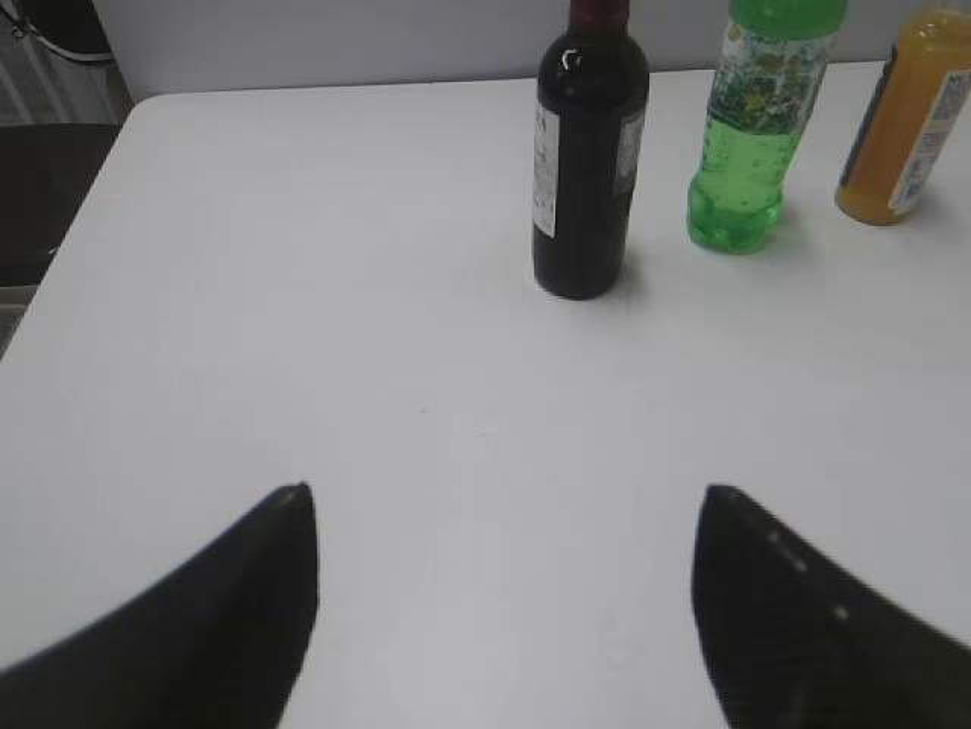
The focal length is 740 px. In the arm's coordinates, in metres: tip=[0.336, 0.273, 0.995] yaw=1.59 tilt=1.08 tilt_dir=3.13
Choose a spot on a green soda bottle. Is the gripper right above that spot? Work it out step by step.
Green soda bottle: at (751, 129)
Going straight down, the gripper lands: below the image
Offset right in the image ≈ 0.155 m
Offset up in the image ≈ 0.328 m
Image right, in the arm's axes = (cos(yaw), sin(yaw)) = (cos(1.59), sin(1.59)) = (-0.019, 1.000)
Image up, in the arm's axes = (-sin(yaw), cos(yaw)) = (-1.000, -0.019)
Move = offset right · image right + offset up · image up = 0.155 · (-0.019, 1.000) + 0.328 · (-1.000, -0.019) = (-0.331, 0.149) m
New position = tip + move = (0.336, 0.273) + (-0.331, 0.149) = (0.005, 0.422) m
Distance to move = √((-0.331)² + 0.149²) = 0.363 m
Lined up (within 0.02 m)? 0.363 ≥ 0.02, so no
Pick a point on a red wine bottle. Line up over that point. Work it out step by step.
Red wine bottle: at (589, 152)
Going straight down, the gripper lands: below the image
Offset right in the image ≈ 0.054 m
Offset up in the image ≈ 0.277 m
Image right, in the arm's axes = (cos(yaw), sin(yaw)) = (cos(1.59), sin(1.59)) = (-0.019, 1.000)
Image up, in the arm's axes = (-sin(yaw), cos(yaw)) = (-1.000, -0.019)
Move = offset right · image right + offset up · image up = 0.054 · (-0.019, 1.000) + 0.277 · (-1.000, -0.019) = (-0.278, 0.049) m
New position = tip + move = (0.336, 0.273) + (-0.278, 0.049) = (0.058, 0.322) m
Distance to move = √((-0.278)² + 0.049²) = 0.282 m
Already lined up (within 0.02 m)? 0.282 ≥ 0.02, so no
